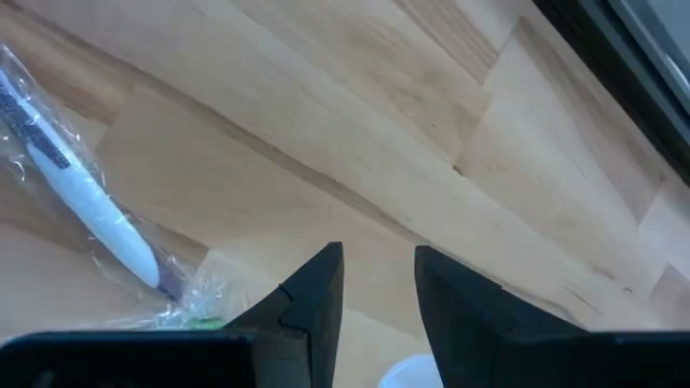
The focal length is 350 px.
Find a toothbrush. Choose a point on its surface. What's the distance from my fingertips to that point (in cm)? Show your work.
Where the fingertips would meet: at (380, 258), depth: about 11.0 cm
Toothbrush: at (72, 182), depth: about 11.6 cm
Forward = object depth - fingertip depth = 11.6 - 11.0 = 0.6 cm
Right of the fingertips: about -10.2 cm
Down from the fingertips: about -2.4 cm
Distance = sqrt(forward^2 + right^2 + down^2) = sqrt(0.6^2 + (-10.2)^2 + (-2.4)^2) = 10.5 cm
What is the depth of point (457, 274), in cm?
8.3
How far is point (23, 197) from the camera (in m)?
0.117
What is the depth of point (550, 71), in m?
0.192
